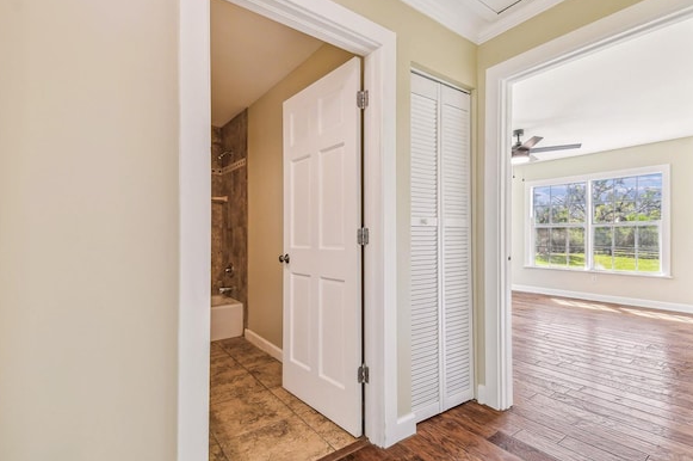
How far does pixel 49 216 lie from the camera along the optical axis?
1.10 metres

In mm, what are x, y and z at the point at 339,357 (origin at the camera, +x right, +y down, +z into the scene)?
(-40, 737, 1963)

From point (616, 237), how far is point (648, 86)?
3288mm

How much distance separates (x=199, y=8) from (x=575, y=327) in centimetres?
485

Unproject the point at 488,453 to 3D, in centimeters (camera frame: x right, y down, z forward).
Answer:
(72, 113, 170)

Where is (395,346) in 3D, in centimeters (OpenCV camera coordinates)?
(26, 63, 182)

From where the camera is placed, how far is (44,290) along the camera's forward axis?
110 centimetres

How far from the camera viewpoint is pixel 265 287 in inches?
131

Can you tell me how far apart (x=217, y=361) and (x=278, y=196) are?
5.09ft

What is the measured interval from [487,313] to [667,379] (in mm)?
1771

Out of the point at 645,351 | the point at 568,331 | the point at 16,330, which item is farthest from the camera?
the point at 568,331

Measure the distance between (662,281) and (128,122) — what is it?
6950mm

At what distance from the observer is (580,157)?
6029 millimetres

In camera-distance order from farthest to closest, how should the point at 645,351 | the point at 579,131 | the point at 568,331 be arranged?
the point at 579,131, the point at 568,331, the point at 645,351

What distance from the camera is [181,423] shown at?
1.23 meters

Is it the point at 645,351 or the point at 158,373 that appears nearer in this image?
the point at 158,373

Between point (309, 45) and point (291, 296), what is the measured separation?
1.75 meters

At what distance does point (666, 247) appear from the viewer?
5112 mm

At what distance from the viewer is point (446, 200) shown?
2.17 meters

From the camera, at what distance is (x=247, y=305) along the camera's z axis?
372 centimetres

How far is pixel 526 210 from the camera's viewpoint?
6.77 meters

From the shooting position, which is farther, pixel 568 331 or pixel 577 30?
pixel 568 331

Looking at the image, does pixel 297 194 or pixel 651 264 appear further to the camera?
pixel 651 264
